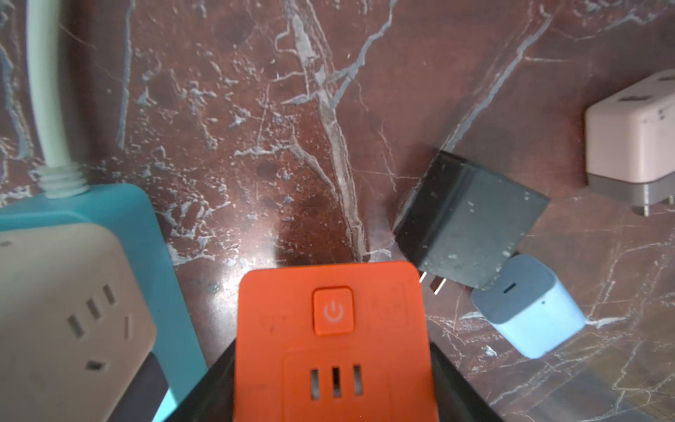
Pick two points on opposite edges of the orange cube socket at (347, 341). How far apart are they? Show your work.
Actual size ≈ 5.9 cm
Edges: (236, 341), (428, 341)
Apparent size = 428 − 236 = 192 px
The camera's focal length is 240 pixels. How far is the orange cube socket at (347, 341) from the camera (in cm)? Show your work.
Depth = focal length × actual size / apparent size = 240 × 5.9 / 192 = 7.4 cm
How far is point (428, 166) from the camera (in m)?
0.12
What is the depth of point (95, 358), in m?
0.07
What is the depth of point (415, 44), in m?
0.10
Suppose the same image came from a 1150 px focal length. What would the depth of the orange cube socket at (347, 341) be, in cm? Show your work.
Depth = focal length × actual size / apparent size = 1150 × 5.9 / 192 = 35.3 cm
